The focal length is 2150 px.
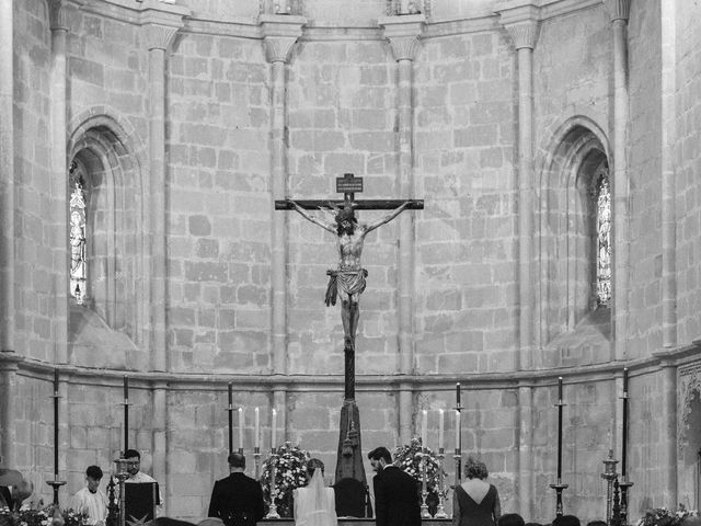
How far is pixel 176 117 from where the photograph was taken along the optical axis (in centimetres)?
3300

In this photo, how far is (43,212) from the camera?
30.9 meters

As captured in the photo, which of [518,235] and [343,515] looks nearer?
[343,515]

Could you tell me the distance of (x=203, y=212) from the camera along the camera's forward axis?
3297 centimetres

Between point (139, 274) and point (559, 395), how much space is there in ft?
24.6

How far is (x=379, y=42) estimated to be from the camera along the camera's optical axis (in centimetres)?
3378

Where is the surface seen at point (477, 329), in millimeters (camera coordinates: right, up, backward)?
(1941, -1017, -33000)

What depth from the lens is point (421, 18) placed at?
33.4m

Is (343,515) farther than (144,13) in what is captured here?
No

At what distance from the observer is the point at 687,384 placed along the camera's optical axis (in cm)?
2884

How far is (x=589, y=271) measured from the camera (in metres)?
33.0

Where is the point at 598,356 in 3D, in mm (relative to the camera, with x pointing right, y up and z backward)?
(3659, -1381, -31719)

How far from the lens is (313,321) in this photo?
3325cm

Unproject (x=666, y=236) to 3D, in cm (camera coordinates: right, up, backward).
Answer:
(437, 37, -2975)

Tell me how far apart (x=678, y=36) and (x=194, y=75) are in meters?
7.75

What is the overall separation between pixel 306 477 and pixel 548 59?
378 inches

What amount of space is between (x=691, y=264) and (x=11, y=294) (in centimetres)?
923

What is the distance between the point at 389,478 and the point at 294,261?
12.6 metres

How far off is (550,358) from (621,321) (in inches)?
65.4

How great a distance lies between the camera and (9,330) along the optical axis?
95.6ft

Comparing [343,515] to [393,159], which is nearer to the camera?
[343,515]
